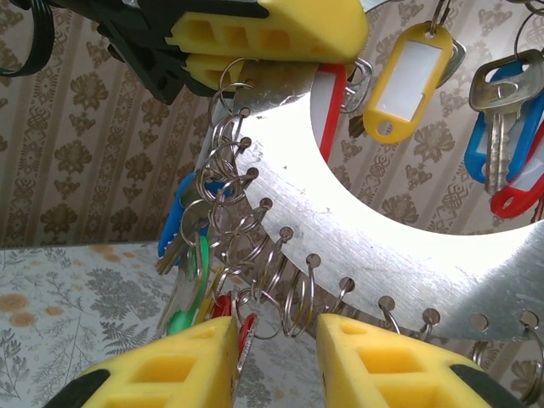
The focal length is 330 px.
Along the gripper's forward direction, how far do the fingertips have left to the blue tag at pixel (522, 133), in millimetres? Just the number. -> 44
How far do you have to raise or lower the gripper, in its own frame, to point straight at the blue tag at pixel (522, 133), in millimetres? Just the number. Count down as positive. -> -45
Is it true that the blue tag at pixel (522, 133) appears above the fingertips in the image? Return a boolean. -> true
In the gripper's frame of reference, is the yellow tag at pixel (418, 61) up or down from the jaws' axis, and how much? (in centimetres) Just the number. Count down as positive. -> -6.8
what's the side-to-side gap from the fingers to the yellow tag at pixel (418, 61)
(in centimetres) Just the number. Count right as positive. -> +5.4
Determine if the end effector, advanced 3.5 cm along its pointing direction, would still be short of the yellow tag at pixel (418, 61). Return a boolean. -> true
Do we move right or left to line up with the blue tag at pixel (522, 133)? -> right
